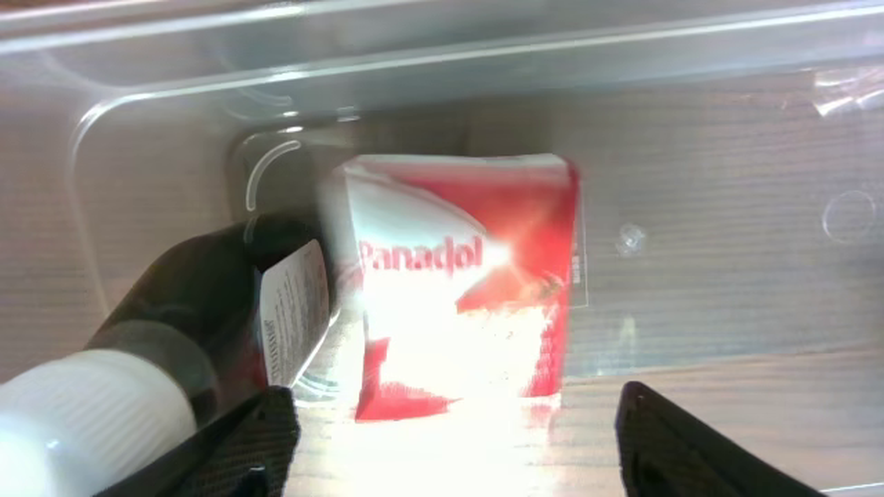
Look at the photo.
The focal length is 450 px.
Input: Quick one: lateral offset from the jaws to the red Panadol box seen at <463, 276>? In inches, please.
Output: Right by 0.2 in
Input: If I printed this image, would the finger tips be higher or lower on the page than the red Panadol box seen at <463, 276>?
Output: Lower
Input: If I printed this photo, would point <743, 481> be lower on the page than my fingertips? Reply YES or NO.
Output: YES
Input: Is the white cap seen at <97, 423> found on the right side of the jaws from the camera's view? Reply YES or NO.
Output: NO
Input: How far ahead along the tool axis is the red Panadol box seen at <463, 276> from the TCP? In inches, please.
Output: 1.5 in
